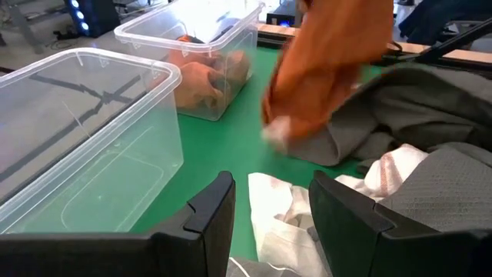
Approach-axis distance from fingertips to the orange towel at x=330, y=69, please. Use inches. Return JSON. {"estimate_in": 9.5}
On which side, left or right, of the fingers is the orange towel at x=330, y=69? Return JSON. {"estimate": "right"}
